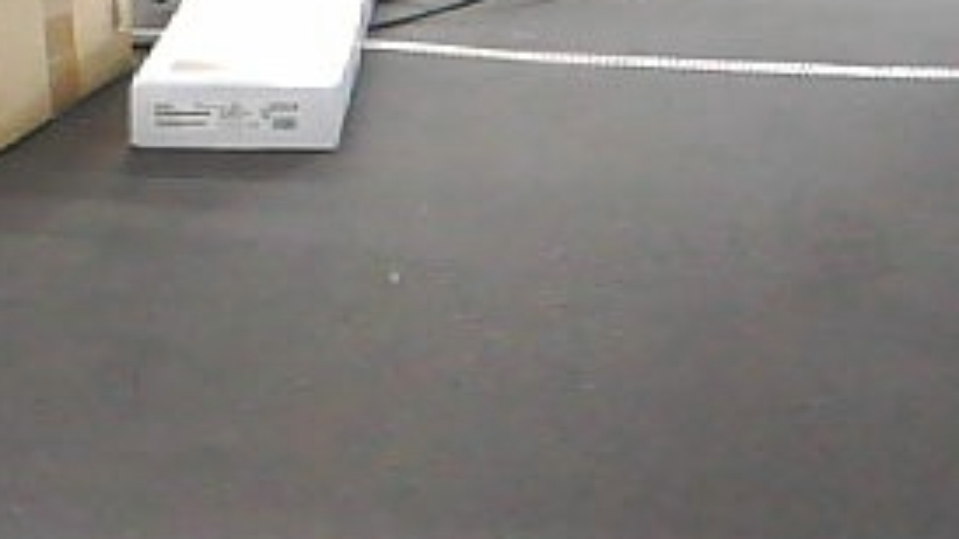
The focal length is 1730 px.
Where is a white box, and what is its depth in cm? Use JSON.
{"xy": [250, 71], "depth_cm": 115.3}
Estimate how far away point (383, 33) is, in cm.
143.9
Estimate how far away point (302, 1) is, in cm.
131.9
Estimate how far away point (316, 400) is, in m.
0.805
